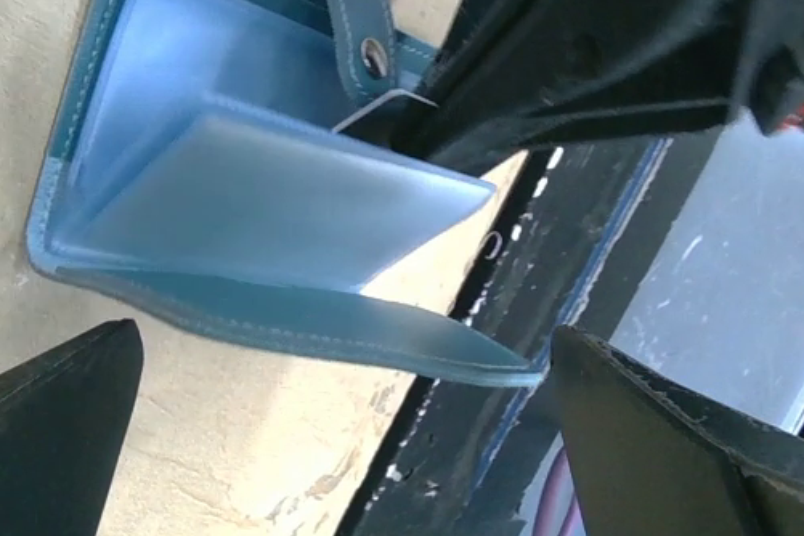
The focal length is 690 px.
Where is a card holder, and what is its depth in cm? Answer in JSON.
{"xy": [220, 212], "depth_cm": 15.2}
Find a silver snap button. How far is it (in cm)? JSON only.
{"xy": [371, 48], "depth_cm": 16.1}
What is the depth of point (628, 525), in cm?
10.3
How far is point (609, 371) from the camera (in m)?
0.114
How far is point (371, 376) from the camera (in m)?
0.258
